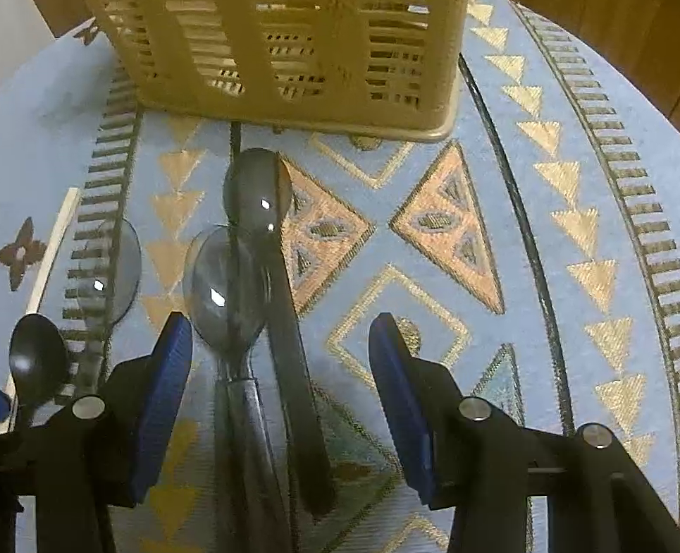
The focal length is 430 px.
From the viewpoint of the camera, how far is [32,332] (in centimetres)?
16.0

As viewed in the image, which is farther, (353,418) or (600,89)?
(600,89)

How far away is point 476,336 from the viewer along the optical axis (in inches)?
6.66

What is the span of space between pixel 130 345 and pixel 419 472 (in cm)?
14.4

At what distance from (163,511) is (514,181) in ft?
0.696

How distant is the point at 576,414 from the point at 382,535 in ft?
0.291

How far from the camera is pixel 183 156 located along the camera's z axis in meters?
0.209

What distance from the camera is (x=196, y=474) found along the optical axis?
0.154m

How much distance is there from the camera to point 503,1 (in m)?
0.245

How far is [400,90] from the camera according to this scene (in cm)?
17.9

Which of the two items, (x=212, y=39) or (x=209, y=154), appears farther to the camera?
(x=209, y=154)

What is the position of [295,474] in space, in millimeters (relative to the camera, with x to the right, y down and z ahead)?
(-15, 76, 153)

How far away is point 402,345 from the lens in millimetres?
107

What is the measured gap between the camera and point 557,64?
0.725 ft

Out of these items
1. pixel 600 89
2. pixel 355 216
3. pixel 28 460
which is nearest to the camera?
pixel 28 460

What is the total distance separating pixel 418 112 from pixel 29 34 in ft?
2.172

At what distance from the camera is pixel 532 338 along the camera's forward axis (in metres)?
0.167

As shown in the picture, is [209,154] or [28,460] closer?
[28,460]

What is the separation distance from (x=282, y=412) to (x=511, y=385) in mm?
90

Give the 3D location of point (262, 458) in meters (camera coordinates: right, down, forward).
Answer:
(-0.028, 0.071, 0.155)

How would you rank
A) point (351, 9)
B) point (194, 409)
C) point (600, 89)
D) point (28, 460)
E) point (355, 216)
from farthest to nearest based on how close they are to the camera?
point (600, 89) > point (355, 216) > point (194, 409) > point (351, 9) > point (28, 460)

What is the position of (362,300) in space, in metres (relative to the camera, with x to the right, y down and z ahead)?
(0.009, 0.010, 0.177)

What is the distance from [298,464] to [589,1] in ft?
1.732
